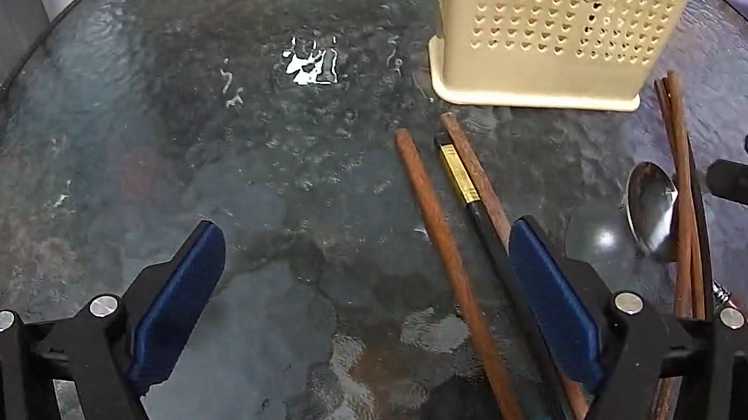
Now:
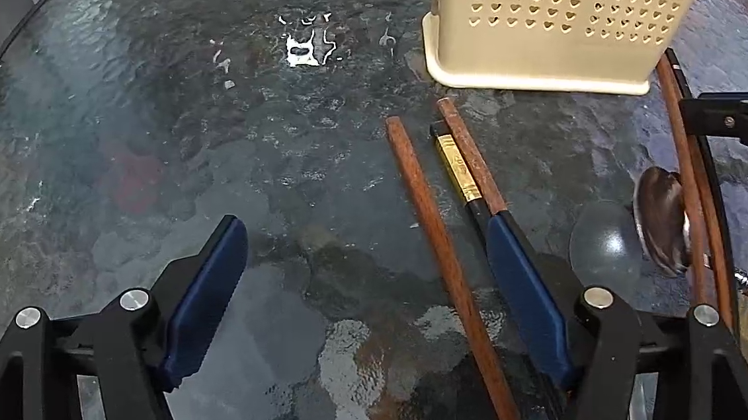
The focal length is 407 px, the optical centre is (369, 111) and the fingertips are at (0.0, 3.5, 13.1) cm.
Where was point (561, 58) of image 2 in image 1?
[554, 77]
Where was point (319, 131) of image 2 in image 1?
[334, 140]
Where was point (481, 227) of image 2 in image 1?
[480, 227]
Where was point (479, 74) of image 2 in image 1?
[479, 92]
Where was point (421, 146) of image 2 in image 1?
[427, 155]
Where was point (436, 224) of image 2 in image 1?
[439, 224]
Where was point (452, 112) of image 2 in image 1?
[454, 125]
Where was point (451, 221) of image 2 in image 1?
[453, 221]
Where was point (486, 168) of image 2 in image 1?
[484, 175]
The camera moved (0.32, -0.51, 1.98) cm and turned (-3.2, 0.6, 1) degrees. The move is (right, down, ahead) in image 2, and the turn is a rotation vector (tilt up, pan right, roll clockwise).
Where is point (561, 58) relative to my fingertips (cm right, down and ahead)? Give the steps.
Match in image 1: (554, 77)
Lens distortion: large, but it mostly cancels out here
With the camera's turn undone = (554, 77) rotated by (3.2, -0.6, -1) degrees = (549, 51)
Parallax in x = 549 - 561 = -12 px
Pixels from centre = 549 - 369 = 180 px
Depth = (focal length * move right - pixels from centre * move ahead) / parallax = (407 * 0.32 - 180 * 1.98) / (-12) = (130.24 - 356.4) / (-12) = -226.16 / (-12) = 18.8 cm
Right of the camera: about 9.7 cm
Down from the camera: about -2.7 cm
Offset = (right, down, depth) - fingertips = (9.7, -2.7, 18.8) - (0.0, 3.5, 13.1) = (9.7, -6.2, 5.7) cm
Between the fingers? no
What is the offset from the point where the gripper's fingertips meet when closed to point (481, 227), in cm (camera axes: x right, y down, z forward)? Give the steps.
Match in image 1: (480, 227)
Lens distortion: small
With the camera's turn undone = (480, 227) rotated by (3.2, -0.6, -1) degrees = (476, 201)
Parallax in y = 201 - 227 = -26 px
Pixels from centre = 201 - 111 = 90 px
Depth = (focal length * move down - pixels from centre * move ahead) / parallax = (407 * (-0.51) - 90 * 1.98) / (-26) = (-207.57 - 178.2) / (-26) = -385.77 / (-26) = 14.8 cm
Right of the camera: about 4.3 cm
Down from the camera: about 4.5 cm
Offset = (right, down, depth) - fingertips = (4.3, 4.5, 14.8) - (0.0, 3.5, 13.1) = (4.3, 1.0, 1.7) cm
Between the fingers? maybe
